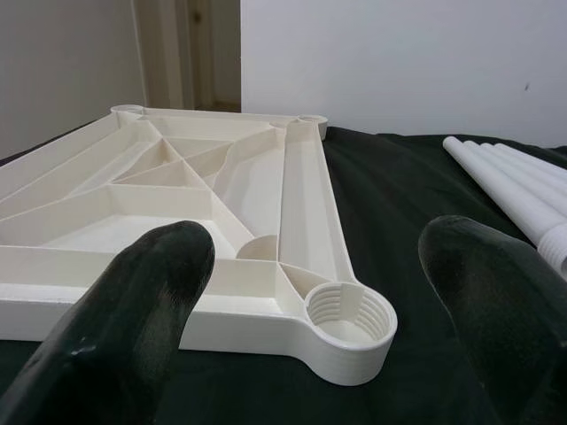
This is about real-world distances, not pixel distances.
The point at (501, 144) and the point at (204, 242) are 65.6 cm apart.
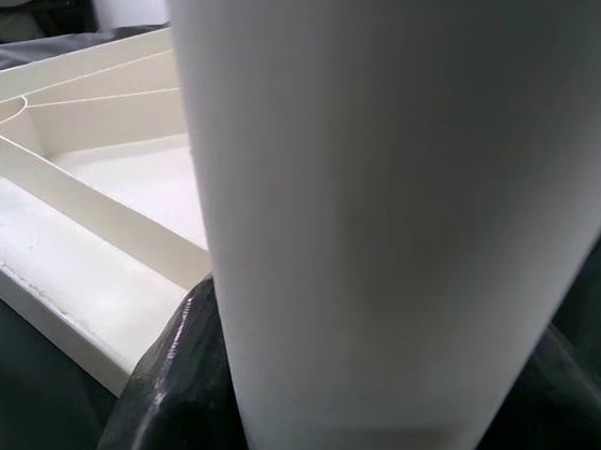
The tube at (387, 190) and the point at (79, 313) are 11.7 cm apart.
